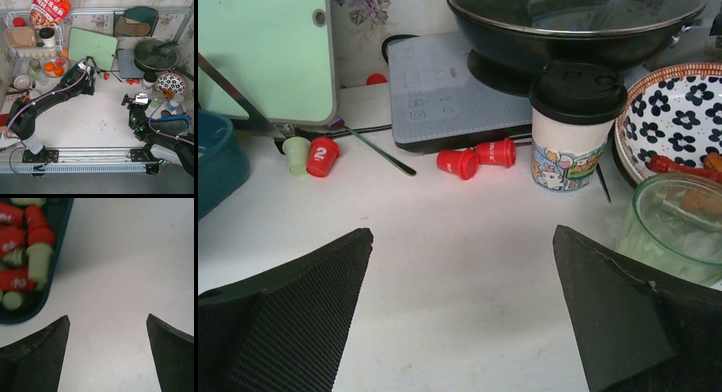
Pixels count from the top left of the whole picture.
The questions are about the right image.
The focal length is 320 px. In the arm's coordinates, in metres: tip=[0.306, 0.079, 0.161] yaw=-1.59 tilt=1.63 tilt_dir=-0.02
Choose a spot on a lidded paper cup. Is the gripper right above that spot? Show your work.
Lidded paper cup: pixel (576, 131)
Spot straight below the gripper: (472, 347)
Offset right in the picture ≈ 0.103 m
Offset up in the picture ≈ 0.153 m
Picture right, in the arm's axes = (cos(yaw), sin(yaw)) = (cos(-1.59), sin(-1.59)) = (-0.019, -1.000)
Picture up, in the arm's axes = (-sin(yaw), cos(yaw)) = (1.000, -0.019)
Move = offset right * picture right + offset up * picture up = 0.103 * (-0.019, -1.000) + 0.153 * (1.000, -0.019) = (0.151, -0.106) m
New position = tip + move = (0.306, 0.079) + (0.151, -0.106) = (0.457, -0.027) m
Length of the move = sqrt(0.151^2 + (-0.106)^2) = 0.184 m
Lined up (within 0.02 m)? 0.184 >= 0.02, so no
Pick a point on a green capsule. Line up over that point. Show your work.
Green capsule: pixel (296, 154)
Spot straight below the gripper: (472, 347)
Offset right in the picture ≈ -0.211 m
Offset up in the picture ≈ 0.221 m
Picture right, in the arm's axes = (cos(yaw), sin(yaw)) = (cos(-1.59), sin(-1.59)) = (-0.019, -1.000)
Picture up, in the arm's axes = (-sin(yaw), cos(yaw)) = (1.000, -0.019)
Move = offset right * picture right + offset up * picture up = -0.211 * (-0.019, -1.000) + 0.221 * (1.000, -0.019) = (0.225, 0.207) m
New position = tip + move = (0.306, 0.079) + (0.225, 0.207) = (0.531, 0.286) m
Length of the move = sqrt(0.225^2 + 0.207^2) = 0.306 m
Already lined up (within 0.02 m)? 0.306 >= 0.02, so no
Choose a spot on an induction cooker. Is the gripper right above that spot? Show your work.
Induction cooker: pixel (452, 98)
Spot straight below the gripper: (472, 347)
Offset right in the picture ≈ -0.017 m
Offset up in the picture ≈ 0.288 m
Picture right, in the arm's axes = (cos(yaw), sin(yaw)) = (cos(-1.59), sin(-1.59)) = (-0.019, -1.000)
Picture up, in the arm's axes = (-sin(yaw), cos(yaw)) = (1.000, -0.019)
Move = offset right * picture right + offset up * picture up = -0.017 * (-0.019, -1.000) + 0.288 * (1.000, -0.019) = (0.288, 0.012) m
New position = tip + move = (0.306, 0.079) + (0.288, 0.012) = (0.594, 0.091) m
Length of the move = sqrt(0.288^2 + 0.012^2) = 0.288 m
Lined up (within 0.02 m)? 0.288 >= 0.02, so no
